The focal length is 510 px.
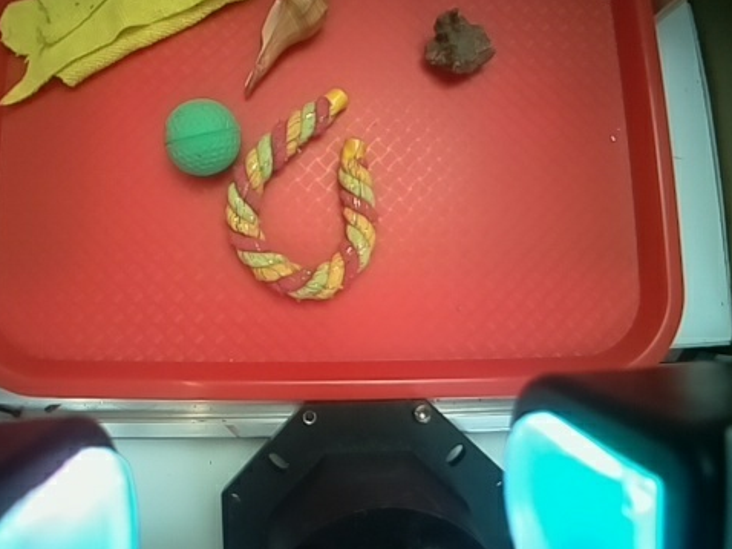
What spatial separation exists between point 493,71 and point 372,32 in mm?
77

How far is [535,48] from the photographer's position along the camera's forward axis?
308 mm

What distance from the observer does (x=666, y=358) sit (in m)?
0.315

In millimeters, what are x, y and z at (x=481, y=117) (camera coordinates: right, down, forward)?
(70, -94, 302)

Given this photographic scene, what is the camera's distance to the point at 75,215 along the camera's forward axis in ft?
0.909

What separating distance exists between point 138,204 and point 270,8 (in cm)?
14.3

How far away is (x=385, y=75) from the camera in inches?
11.70

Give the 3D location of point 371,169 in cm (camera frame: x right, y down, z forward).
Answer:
(0.3, -6.1, 29.4)

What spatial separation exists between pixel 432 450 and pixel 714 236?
22.6cm

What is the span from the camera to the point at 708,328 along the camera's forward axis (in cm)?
31.9

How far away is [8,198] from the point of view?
27.4cm

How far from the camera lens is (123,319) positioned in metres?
0.278

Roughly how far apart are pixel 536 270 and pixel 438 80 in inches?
5.00

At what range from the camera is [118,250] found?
27.9 centimetres

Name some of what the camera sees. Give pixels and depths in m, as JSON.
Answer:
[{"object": "shell", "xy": [291, 20], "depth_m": 0.267}]
